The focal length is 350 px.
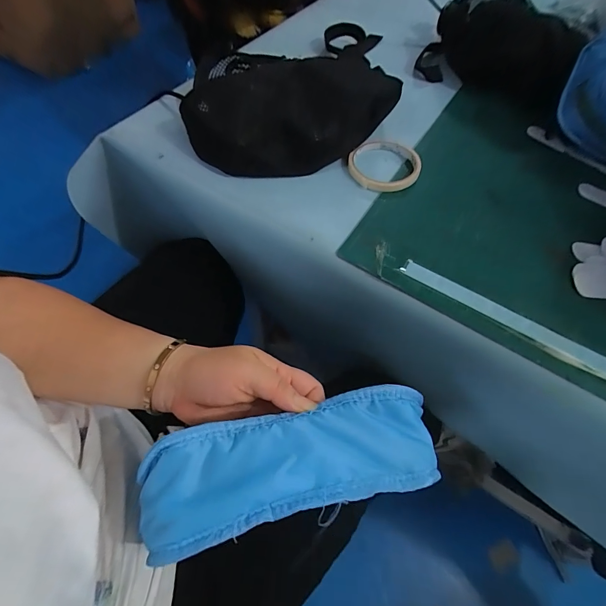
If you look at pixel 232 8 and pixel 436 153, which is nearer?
pixel 436 153

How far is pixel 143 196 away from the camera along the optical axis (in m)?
0.486

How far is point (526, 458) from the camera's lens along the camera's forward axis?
47.9 centimetres

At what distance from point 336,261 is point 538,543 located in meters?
1.064

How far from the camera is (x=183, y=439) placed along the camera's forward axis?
9.20 inches

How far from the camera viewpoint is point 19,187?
174.9 centimetres

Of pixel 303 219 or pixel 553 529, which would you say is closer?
pixel 303 219

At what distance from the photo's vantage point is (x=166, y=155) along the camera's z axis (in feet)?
1.361

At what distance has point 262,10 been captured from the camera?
71.4 cm

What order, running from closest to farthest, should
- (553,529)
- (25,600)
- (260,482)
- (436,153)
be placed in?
1. (25,600)
2. (260,482)
3. (436,153)
4. (553,529)

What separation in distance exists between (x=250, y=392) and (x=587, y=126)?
53.2cm

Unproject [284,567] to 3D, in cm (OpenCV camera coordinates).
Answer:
(-2.1, 30.2, 39.9)

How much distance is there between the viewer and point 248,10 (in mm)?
697

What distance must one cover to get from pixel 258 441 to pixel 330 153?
0.331 m

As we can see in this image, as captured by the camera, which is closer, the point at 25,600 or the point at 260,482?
the point at 25,600

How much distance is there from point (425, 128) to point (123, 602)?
2.007ft

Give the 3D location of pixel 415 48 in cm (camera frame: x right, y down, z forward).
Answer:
(19.4, -44.1, 60.6)

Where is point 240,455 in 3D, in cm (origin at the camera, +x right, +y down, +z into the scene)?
(-4.2, 10.3, 23.5)

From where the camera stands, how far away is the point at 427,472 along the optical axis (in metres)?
0.251

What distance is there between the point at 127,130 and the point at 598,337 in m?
0.572

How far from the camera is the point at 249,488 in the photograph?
0.744 ft

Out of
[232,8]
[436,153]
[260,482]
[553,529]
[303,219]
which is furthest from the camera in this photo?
[553,529]

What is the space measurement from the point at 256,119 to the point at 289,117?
36 mm
